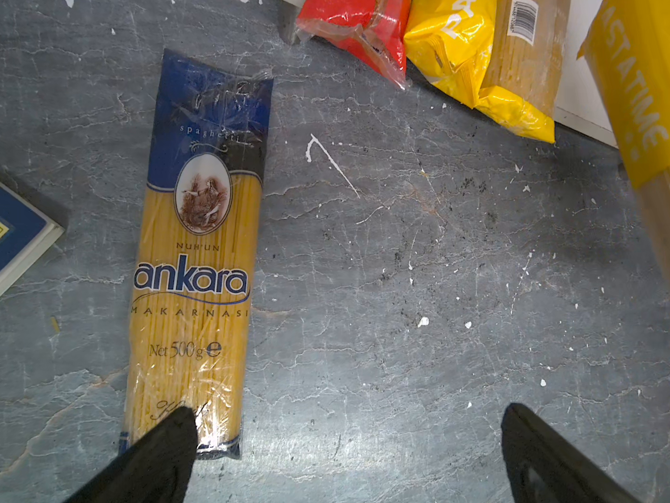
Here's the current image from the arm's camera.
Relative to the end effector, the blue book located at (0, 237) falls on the left.
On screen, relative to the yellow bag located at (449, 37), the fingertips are lower.
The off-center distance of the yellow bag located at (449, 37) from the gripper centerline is 0.07m right.
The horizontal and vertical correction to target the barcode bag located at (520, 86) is 0.14m right and 0.09m up.
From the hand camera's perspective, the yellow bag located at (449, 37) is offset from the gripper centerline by 0.11m up.
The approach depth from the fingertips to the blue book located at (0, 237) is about 0.12m.
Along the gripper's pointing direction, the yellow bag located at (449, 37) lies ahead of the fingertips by 0.18m.
